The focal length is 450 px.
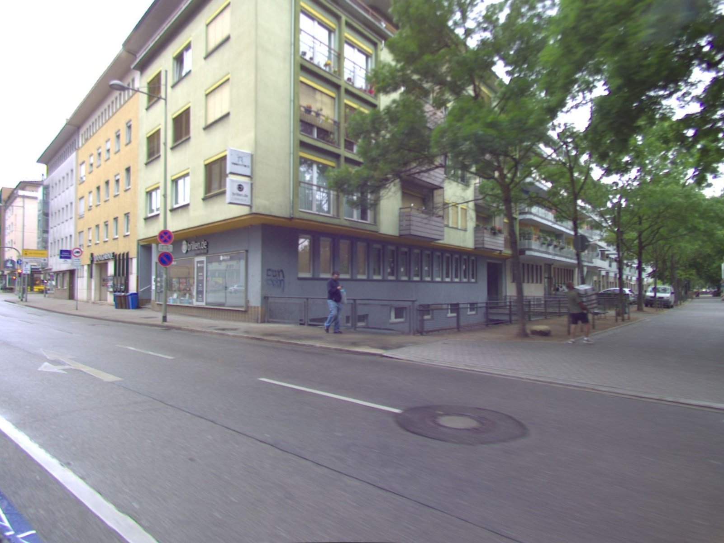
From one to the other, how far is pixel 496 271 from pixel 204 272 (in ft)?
81.7

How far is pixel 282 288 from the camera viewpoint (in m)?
17.5

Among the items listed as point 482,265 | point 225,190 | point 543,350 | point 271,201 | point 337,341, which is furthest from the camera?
point 482,265

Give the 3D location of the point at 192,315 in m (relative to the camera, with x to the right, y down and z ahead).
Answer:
(-8.01, 2.03, 21.01)

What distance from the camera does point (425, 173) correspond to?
12.2 metres

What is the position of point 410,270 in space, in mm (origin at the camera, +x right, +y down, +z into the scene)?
(2678, -68, 25241)

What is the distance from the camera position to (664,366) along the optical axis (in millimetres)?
8909

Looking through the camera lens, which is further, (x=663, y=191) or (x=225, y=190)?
(x=663, y=191)

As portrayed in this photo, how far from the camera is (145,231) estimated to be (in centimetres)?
2318

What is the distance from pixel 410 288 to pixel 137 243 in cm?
1660

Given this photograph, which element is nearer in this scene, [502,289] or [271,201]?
[271,201]

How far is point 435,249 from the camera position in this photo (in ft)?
90.2

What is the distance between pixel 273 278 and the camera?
17063 mm

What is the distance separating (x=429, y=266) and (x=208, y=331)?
52.1 ft

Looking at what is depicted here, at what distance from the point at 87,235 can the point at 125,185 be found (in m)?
10.3

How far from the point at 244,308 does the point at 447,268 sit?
15653mm

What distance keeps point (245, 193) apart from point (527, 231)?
88.9 ft

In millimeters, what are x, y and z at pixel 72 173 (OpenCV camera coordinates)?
(-26452, -8700, 40393)

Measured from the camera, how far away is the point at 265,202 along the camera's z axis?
1563cm

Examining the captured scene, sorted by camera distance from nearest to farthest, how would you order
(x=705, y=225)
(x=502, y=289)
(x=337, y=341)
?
(x=337, y=341)
(x=705, y=225)
(x=502, y=289)

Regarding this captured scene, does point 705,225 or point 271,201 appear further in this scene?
point 705,225

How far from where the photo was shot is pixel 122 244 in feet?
95.8

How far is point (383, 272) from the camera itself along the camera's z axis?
23.2 metres
